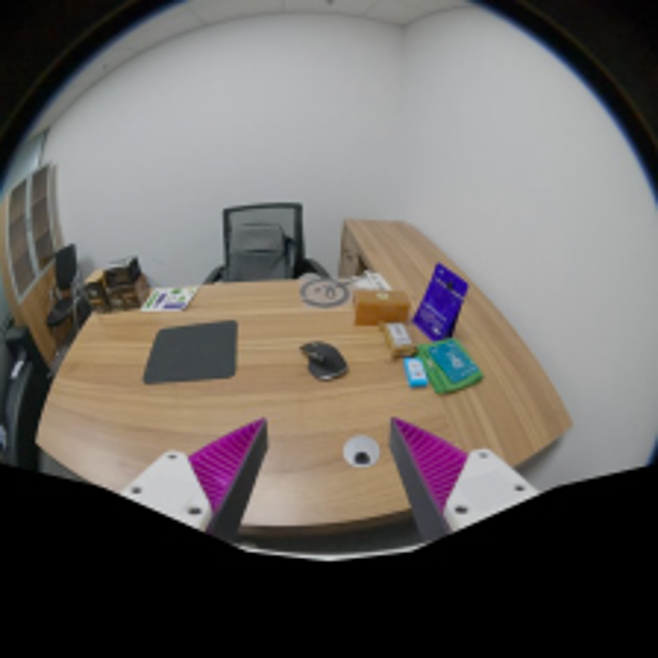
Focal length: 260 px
- Locate a curved wooden desk and estimate the distance from the camera (inches).
- (251, 412), 19 in
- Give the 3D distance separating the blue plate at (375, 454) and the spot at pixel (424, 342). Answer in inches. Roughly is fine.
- not in view
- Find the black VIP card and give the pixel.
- not in the image
- Which is the more faraway one, the spot at pixel (386, 165) or the spot at pixel (406, 301)?
- the spot at pixel (386, 165)
